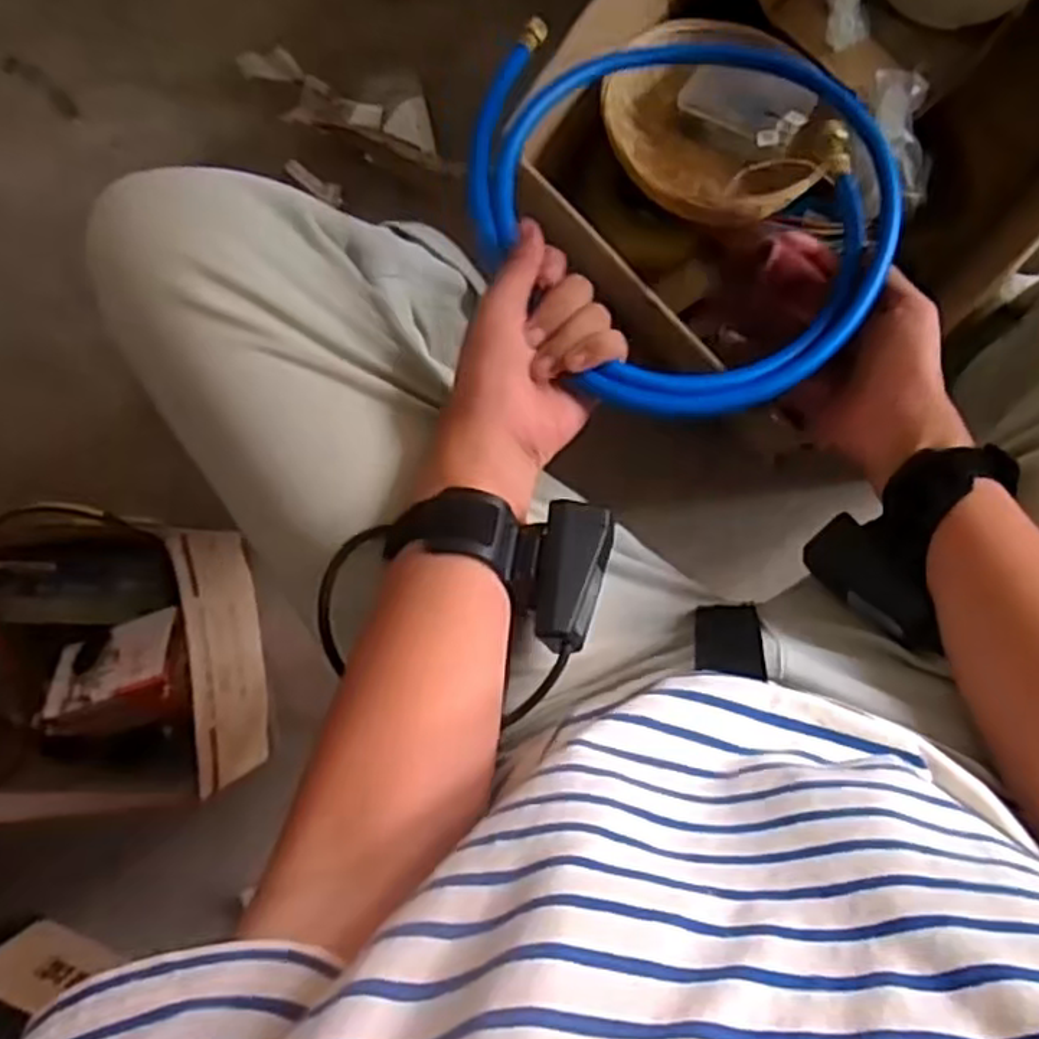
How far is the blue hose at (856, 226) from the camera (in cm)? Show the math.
Opposite edges: (468, 212), (906, 212)
Real size ≈ 25.2 cm
Apparent size = 906 − 468 = 438 px
Focal length ≈ 910 px
Distance from the camera = focal length × real size ÷ apparent size = 910 × 25.2 ÷ 438 = 52.4 cm
